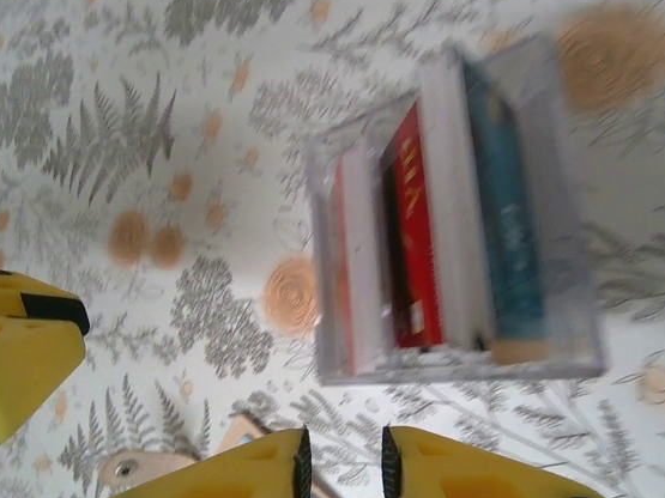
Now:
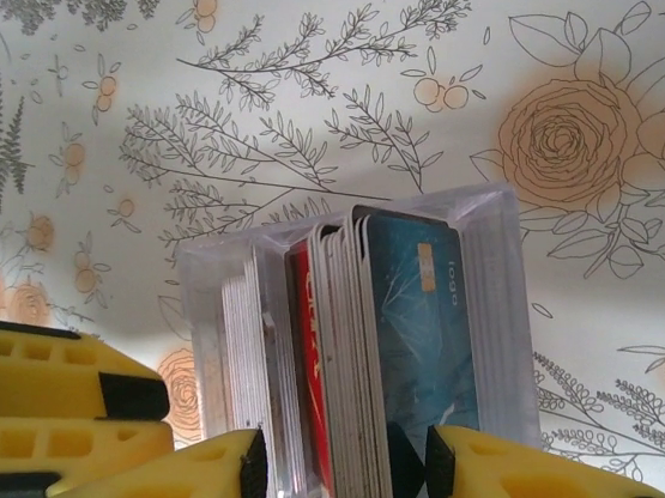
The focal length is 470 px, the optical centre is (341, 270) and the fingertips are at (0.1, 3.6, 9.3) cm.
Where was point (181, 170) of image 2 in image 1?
[296, 124]
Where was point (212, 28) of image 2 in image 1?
[324, 22]
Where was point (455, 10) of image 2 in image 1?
out of view
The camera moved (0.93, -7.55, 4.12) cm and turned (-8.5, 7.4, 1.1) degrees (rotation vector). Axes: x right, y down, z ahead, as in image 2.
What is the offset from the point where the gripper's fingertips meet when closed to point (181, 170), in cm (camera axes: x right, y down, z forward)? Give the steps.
Match in image 1: (296, 124)
Lens distortion: small
Without the rotation = (296, 124) rotated by (8.5, -7.4, -1.1) degrees = (225, 40)
Shift in y = 40 - 170 = -130 px
Pixels from centre = 40 - 270 = -230 px
Depth = (focal length * move down - pixels from centre * move ahead) / shift = (470 * (-7.55) - (-230) * 4.12) / (-130) = (-3548.5 - (-947.6)) / (-130) = -2600.9 / (-130) = 20.0 cm
Right of the camera = (x - centre x) * depth / focal length = (181 - 341) * 20.0 / 470 = -6.8 cm
Down from the camera = (y - centre y) * depth / focal length = (170 - 270) * 20.0 / 470 = -4.3 cm
From the fingertips = (right, down, depth) - fingertips = (-6.8, -4.3, 20.0) - (0.1, 3.6, 9.3) = (-6.9, -7.9, 10.7) cm
Between the fingers? no
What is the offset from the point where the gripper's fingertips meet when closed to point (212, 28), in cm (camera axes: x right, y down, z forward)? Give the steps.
Match in image 1: (324, 22)
Lens distortion: small
Without the rotation = (324, 22) rotated by (8.5, -7.4, -1.1) degrees = (252, -79)
Shift in y = -79 - 28 = -107 px
Pixels from centre = -79 - 270 = -349 px
Depth = (focal length * move down - pixels from centre * move ahead) / shift = (470 * (-7.55) - (-349) * 4.12) / (-107) = (-3548.5 - (-1437.88)) / (-107) = -2110.62 / (-107) = 19.7 cm
Right of the camera ~ -5.5 cm
Down from the camera ~ -10.3 cm
From the fingertips = (right, down, depth) - fingertips = (-5.5, -10.3, 19.7) - (0.1, 3.6, 9.3) = (-5.6, -13.9, 10.4) cm
Between the fingers? no
